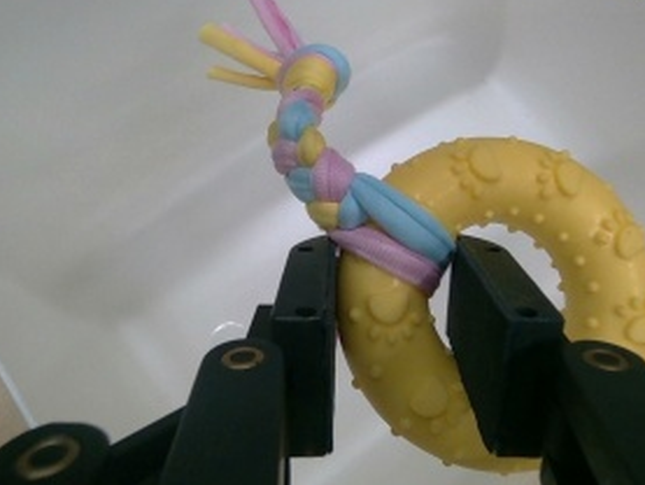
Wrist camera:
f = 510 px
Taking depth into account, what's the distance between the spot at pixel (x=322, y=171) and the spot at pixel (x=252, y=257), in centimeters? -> 16.3 cm
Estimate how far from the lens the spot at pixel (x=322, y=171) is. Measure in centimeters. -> 8.9 cm
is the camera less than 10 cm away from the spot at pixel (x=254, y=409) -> yes
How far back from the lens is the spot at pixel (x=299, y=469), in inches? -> 8.7 in
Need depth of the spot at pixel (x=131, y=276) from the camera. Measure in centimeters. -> 23.6 cm
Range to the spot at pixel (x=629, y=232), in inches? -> 3.4 in
